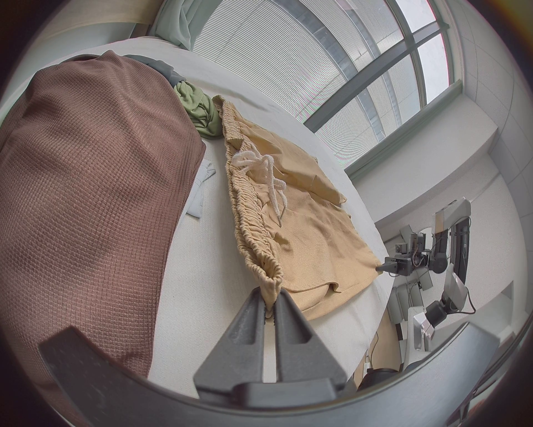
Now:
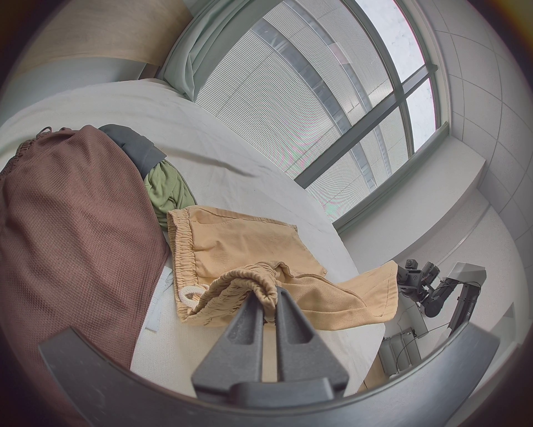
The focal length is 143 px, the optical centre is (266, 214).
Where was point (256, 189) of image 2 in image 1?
[270, 121]
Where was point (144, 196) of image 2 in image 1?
[176, 99]
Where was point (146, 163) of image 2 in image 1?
[173, 77]
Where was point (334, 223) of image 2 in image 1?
[345, 170]
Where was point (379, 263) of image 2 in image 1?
[388, 212]
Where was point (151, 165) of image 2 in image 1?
[177, 80]
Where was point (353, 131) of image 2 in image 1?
[360, 77]
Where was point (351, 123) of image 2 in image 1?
[358, 69]
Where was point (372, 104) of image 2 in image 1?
[381, 51]
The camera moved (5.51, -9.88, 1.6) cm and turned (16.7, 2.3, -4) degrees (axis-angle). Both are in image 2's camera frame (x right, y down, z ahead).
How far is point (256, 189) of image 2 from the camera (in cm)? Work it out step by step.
Match in image 1: (270, 121)
Lens distortion: too large to triangulate
Depth by eye ≈ 55.8 cm
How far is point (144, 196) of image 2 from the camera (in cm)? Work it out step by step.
Match in image 1: (176, 99)
Lens distortion: too large to triangulate
Depth by eye ≈ 17.3 cm
